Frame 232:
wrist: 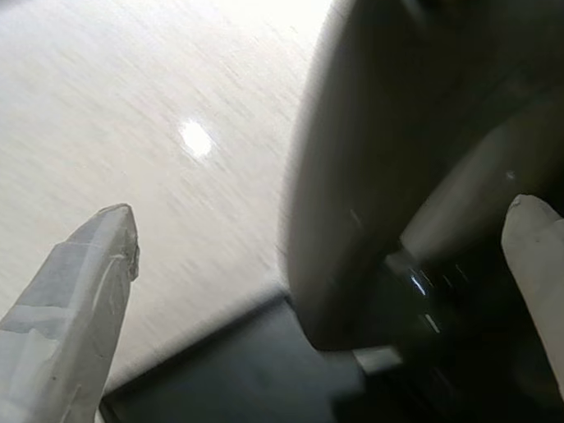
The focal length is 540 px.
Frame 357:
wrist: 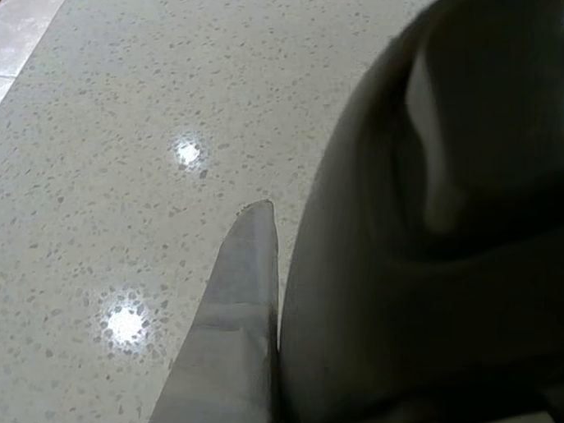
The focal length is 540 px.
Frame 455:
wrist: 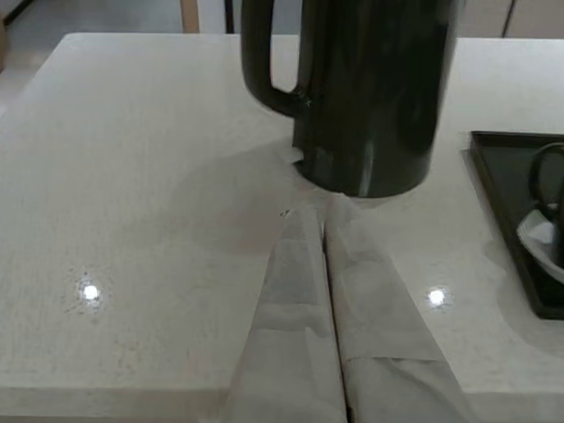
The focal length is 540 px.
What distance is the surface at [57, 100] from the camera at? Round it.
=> I'd say 60 cm.
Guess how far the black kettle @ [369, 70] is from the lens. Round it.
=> Estimated at 42 cm.
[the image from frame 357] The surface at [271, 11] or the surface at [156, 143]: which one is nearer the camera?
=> The surface at [156, 143] is the nearer one.
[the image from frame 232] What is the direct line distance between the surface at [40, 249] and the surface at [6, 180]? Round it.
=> ~6 cm
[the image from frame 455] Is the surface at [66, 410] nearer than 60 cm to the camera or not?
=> Yes.
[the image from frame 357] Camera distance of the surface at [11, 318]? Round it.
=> Somewhere near 25 cm.
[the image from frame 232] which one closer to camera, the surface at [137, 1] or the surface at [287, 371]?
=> Going with the surface at [287, 371].
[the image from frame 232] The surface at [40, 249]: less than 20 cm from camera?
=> No.
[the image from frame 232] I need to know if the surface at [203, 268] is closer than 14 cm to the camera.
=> No.
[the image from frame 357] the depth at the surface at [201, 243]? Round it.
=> Somewhere near 27 cm.
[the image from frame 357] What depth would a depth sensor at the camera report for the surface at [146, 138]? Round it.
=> It's 31 cm away.
